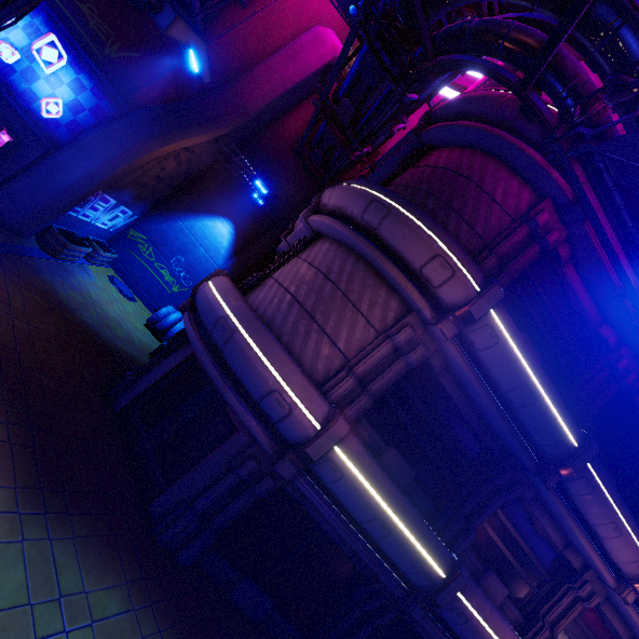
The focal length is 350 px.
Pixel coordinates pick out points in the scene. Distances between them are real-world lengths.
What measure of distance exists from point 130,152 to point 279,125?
34.1 feet

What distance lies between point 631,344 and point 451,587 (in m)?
8.27

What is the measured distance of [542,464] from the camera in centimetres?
918

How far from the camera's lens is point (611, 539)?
972cm

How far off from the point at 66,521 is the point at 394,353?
7205mm

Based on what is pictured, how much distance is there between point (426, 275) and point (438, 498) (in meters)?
6.21

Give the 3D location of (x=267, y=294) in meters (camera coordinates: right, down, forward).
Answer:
(-1.45, -0.70, 9.54)

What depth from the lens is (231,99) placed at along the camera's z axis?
15200mm

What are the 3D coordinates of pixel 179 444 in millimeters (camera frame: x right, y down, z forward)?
(-3476, 3098, 8604)

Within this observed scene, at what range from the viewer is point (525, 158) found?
8.74 metres

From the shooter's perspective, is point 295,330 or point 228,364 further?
point 295,330

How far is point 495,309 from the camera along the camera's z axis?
7988mm

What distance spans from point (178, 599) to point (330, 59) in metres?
20.8

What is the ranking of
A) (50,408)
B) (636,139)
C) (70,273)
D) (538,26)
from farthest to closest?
(70,273)
(538,26)
(50,408)
(636,139)

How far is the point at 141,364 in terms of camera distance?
13354 millimetres

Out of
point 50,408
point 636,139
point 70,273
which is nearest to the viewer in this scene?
point 636,139

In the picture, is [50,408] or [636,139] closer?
[636,139]

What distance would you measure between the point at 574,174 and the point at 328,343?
22.1 feet

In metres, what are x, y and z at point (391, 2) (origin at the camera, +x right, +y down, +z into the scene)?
(1.93, -8.53, 9.22)

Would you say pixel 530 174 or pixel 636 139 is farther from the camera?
pixel 530 174

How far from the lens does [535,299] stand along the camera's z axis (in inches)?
384

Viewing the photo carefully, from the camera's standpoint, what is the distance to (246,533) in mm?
8474

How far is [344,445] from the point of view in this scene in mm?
7481
